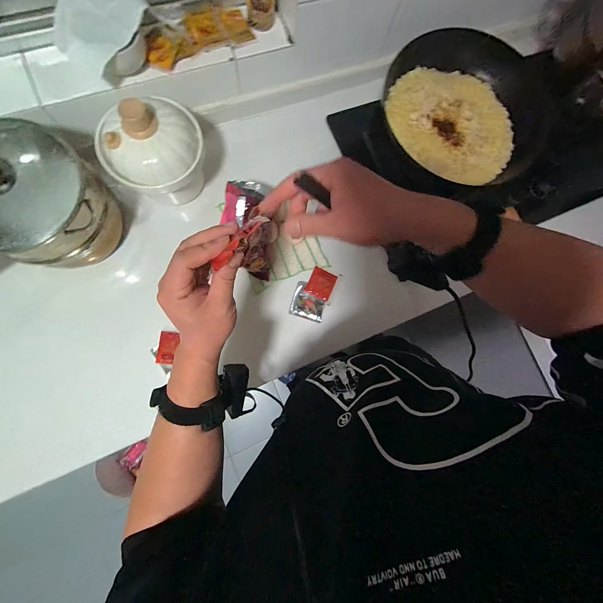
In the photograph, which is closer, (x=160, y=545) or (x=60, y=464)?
(x=160, y=545)

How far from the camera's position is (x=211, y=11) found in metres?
0.500

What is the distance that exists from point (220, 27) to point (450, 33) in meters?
0.456

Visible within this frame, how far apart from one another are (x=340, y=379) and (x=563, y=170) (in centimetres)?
82.7

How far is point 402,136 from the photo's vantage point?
1.717 feet

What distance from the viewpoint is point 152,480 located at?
0.951ft

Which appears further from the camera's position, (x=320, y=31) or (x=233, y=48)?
(x=320, y=31)

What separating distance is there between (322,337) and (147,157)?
460 millimetres

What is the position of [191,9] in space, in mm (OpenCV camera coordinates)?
(-206, -543, 494)

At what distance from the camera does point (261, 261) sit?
20.32 inches

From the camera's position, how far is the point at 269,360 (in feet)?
1.810

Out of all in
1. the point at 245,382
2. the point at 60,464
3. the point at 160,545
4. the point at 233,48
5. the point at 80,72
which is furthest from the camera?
the point at 60,464

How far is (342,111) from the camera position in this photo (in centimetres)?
61.7

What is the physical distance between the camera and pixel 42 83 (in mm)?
465

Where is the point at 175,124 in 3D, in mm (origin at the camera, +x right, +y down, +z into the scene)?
(-220, -307, 460)

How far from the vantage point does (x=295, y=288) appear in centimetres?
58.1

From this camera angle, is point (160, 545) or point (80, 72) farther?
point (80, 72)

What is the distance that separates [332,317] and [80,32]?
0.648 m

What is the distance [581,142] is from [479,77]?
1.058 ft

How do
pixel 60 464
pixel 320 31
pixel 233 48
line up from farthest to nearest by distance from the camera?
pixel 60 464
pixel 320 31
pixel 233 48

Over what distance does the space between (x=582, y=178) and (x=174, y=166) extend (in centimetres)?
96.6

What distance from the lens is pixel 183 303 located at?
9.63 inches

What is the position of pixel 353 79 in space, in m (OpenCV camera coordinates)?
(0.115, -0.492, 0.588)
